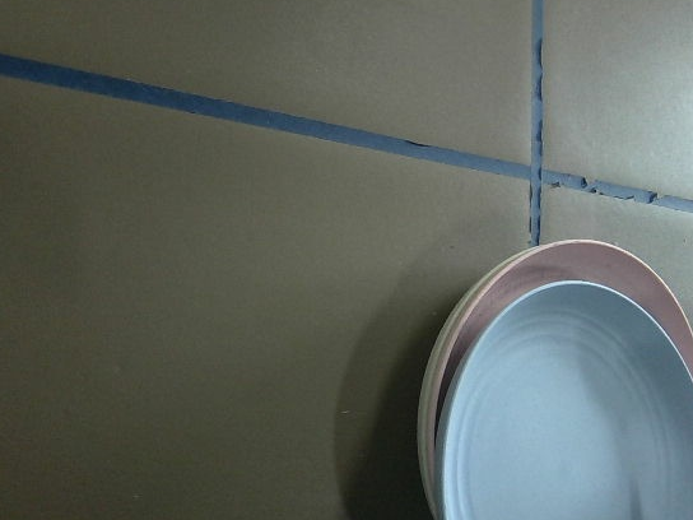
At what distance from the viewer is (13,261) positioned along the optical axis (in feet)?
0.871

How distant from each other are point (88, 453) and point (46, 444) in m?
0.018

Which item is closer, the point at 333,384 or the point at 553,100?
the point at 333,384

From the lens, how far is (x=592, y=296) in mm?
371

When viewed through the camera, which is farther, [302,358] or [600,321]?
[600,321]

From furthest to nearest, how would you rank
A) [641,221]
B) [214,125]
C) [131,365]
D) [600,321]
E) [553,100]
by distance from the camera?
[641,221], [553,100], [600,321], [214,125], [131,365]

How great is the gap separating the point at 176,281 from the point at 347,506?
6.09 inches

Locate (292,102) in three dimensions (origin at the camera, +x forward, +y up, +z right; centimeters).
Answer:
(33.0, 8.7, -3.0)

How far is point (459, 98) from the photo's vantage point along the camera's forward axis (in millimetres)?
381

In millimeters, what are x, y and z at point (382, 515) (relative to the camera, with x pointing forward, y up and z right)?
(334, -145, 21)

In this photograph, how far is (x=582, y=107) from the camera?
0.430 meters

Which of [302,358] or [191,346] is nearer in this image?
[191,346]

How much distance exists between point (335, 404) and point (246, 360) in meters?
0.057

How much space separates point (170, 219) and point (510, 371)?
0.725 feet

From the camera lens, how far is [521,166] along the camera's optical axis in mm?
400

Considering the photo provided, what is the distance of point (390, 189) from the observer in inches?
13.90

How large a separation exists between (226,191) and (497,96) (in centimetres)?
19.8

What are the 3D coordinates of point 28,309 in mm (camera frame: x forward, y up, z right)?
(266, -22, -142)

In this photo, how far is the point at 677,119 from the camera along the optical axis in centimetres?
47.8

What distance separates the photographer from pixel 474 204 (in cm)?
38.0

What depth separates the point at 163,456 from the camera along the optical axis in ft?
0.939

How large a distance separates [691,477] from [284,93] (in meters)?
0.367

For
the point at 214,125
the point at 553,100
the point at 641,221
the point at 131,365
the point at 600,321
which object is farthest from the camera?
the point at 641,221
